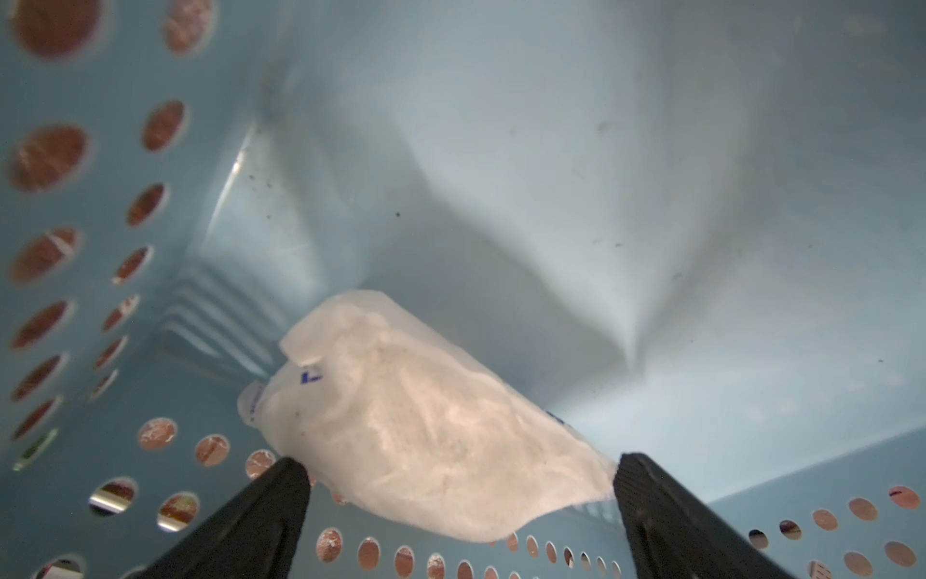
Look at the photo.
fingertips to the ice pack near column 425, row 442 (cm; use signs: + is right and up and forward) = -1.0, 1.2, 0.0
